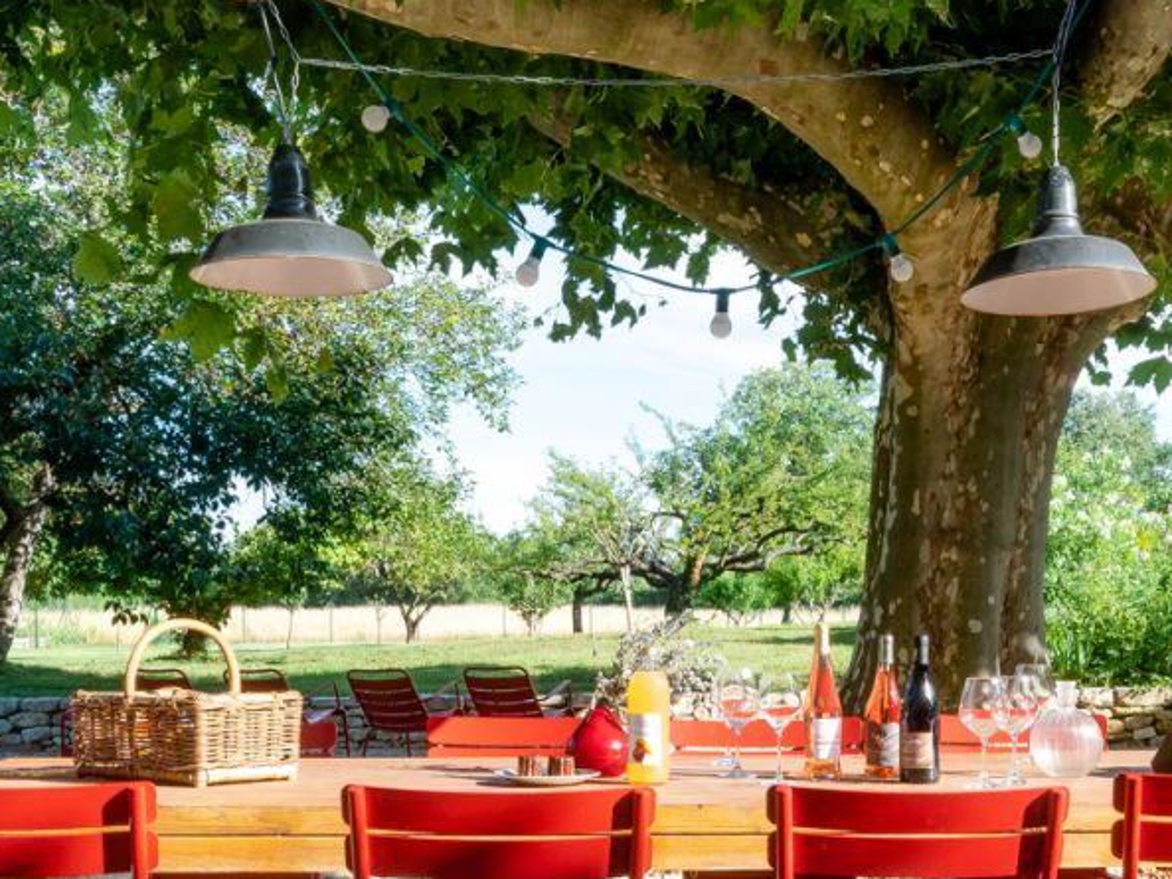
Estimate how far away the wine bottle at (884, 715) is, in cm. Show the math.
Endpoints: (887, 633), (880, 780)
Physical span ~ 32.9 cm
Span in pixels = sqrt((887 - 880)**2 + (780 - 633)**2) = 147 px
Focal length ~ 1520 px
Distance from the camera = focal length * physical span / span in pixels = 1520 * 32.9 / 147 = 340.2 cm
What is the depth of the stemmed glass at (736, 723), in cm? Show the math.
Endpoints: (735, 678), (735, 773)
Physical span ~ 22.7 cm
Span in pixels = 773 - 678 = 95 px
Distance from the camera = focal length * physical span / span in pixels = 1520 * 22.7 / 95 = 363.2 cm
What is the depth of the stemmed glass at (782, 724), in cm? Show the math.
Endpoints: (777, 689), (780, 774)
Physical span ~ 19.8 cm
Span in pixels = sqrt((780 - 777)**2 + (774 - 689)**2) = 85 px
Distance from the camera = focal length * physical span / span in pixels = 1520 * 19.8 / 85 = 354.1 cm
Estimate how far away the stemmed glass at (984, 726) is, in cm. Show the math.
Endpoints: (999, 674), (980, 781)
Physical span ~ 23.8 cm
Span in pixels = sqrt((999 - 980)**2 + (781 - 674)**2) = 109 px
Distance from the camera = focal length * physical span / span in pixels = 1520 * 23.8 / 109 = 331.9 cm
